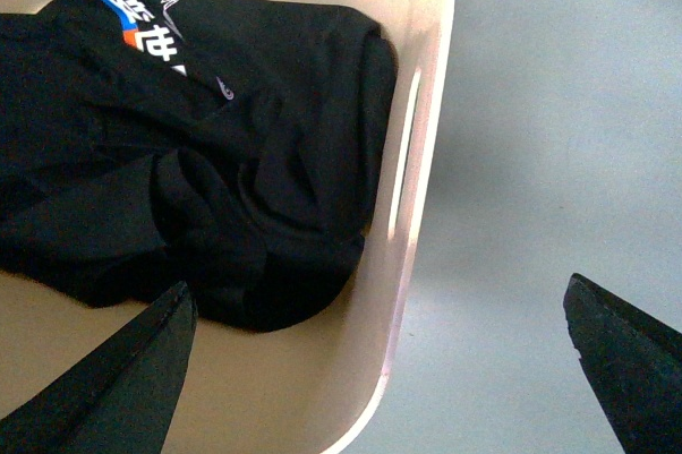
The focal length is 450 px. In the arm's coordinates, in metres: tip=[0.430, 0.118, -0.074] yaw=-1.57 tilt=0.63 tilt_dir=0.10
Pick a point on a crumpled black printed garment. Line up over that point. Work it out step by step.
Crumpled black printed garment: at (197, 172)
Spot straight below the gripper: (362, 255)
Offset right in the image ~ -0.120 m
Offset up in the image ~ 0.056 m
Image right, in the arm's axes = (cos(yaw), sin(yaw)) = (cos(-1.57), sin(-1.57)) = (0.001, -1.000)
Image up, in the arm's axes = (-sin(yaw), cos(yaw)) = (1.000, 0.001)
Move = offset right * image right + offset up * image up = -0.120 * (0.001, -1.000) + 0.056 * (1.000, 0.001) = (0.056, 0.120) m
Target = tip + move = (0.430, 0.118) + (0.056, 0.120) = (0.486, 0.238) m
Distance to move = sqrt(0.056**2 + 0.120**2) = 0.132 m
Lined up before the move (within 0.02 m)? 0.132 >= 0.02, so no
